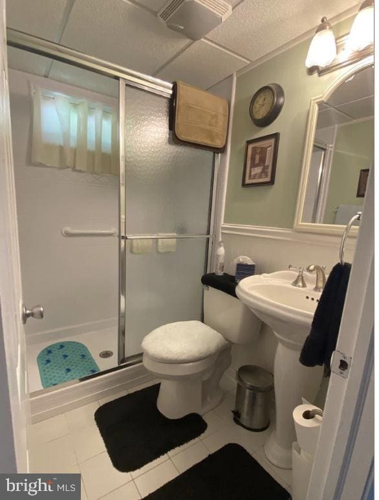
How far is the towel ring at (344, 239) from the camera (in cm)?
76.7
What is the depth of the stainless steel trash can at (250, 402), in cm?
137.5
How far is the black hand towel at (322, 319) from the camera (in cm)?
84.4
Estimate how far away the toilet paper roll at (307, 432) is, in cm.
84.5
